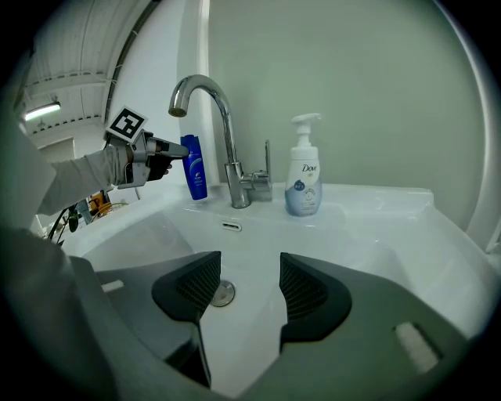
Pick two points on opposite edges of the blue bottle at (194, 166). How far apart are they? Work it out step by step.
Real size ≈ 5.2 cm
Endpoints: (183, 168), (203, 165)
Apparent size = √((203 - 183)² + (168 - 165)²) = 20 px
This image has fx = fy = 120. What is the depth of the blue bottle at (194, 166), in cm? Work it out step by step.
Distance = focal length × real size / apparent size = 120 × 5.2 / 20 = 31.2 cm
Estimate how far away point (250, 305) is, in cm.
18.2
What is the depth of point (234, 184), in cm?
25.4
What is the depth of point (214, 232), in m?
0.27
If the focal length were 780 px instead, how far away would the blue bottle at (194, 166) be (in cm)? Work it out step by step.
Distance = focal length × real size / apparent size = 780 × 5.2 / 20 = 202.8 cm
